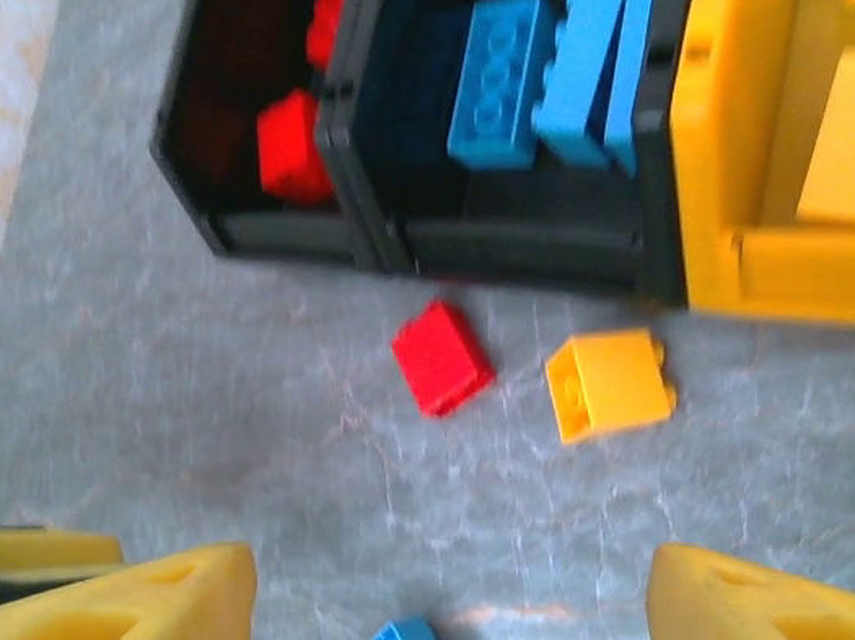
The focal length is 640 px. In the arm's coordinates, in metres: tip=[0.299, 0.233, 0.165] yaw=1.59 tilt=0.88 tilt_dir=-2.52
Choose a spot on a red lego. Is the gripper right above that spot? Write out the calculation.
Red lego: pixel (447, 368)
Where the gripper would land: (703, 523)
Gap right in the image: about -0.091 m
Gap up in the image: about 0.059 m
Image right, in the arm's axes = (cos(yaw), sin(yaw)) = (cos(1.59), sin(1.59)) = (-0.019, 1.000)
Image up, in the arm's axes = (-sin(yaw), cos(yaw)) = (-1.000, -0.019)
Move = gap right * image right + gap up * image up = -0.091 * (-0.019, 1.000) + 0.059 * (-1.000, -0.019) = (-0.057, -0.092) m
New position = tip + move = (0.299, 0.233) + (-0.057, -0.092) = (0.242, 0.141) m
Length of the move = sqrt((-0.057)^2 + (-0.092)^2) = 0.108 m
Lined up (within 0.02 m)? 0.108 >= 0.02, so no
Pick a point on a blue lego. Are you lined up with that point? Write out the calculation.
Blue lego: pixel (512, 26)
Where the gripper would land: (703, 523)
Gap right in the image: about -0.049 m
Gap up in the image: about 0.194 m
Image right, in the arm's axes = (cos(yaw), sin(yaw)) = (cos(1.59), sin(1.59)) = (-0.019, 1.000)
Image up, in the arm's axes = (-sin(yaw), cos(yaw)) = (-1.000, -0.019)
Move = gap right * image right + gap up * image up = -0.049 * (-0.019, 1.000) + 0.194 * (-1.000, -0.019) = (-0.193, -0.053) m
New position = tip + move = (0.299, 0.233) + (-0.193, -0.053) = (0.106, 0.180) m
Length of the move = sqrt((-0.193)^2 + (-0.053)^2) = 0.200 m
Lined up (within 0.02 m)? 0.200 >= 0.02, so no
